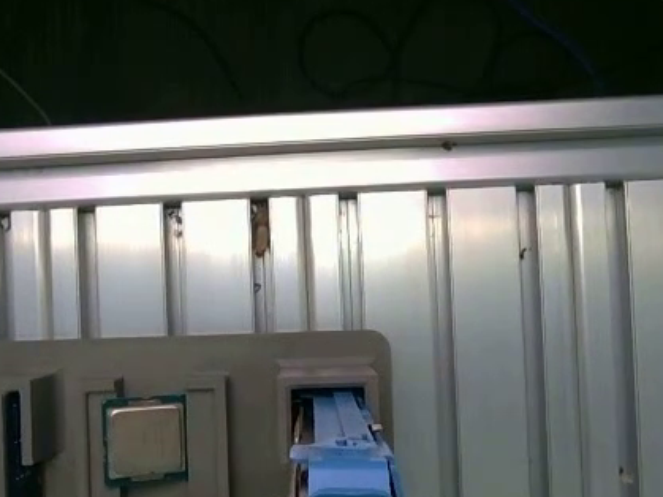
From where this photo was taken, how far away is the surface at (x=192, y=160)?
(A) 289mm (B) 430mm (C) 194mm (D) 639mm

(A) 289mm

Please tell me the depth of the surface at (x=70, y=311) as seen from the camera.
(A) 427mm (B) 653mm (C) 279mm

(C) 279mm

distance from camera to the surface at (x=545, y=344)?
(A) 409mm (B) 283mm

(B) 283mm

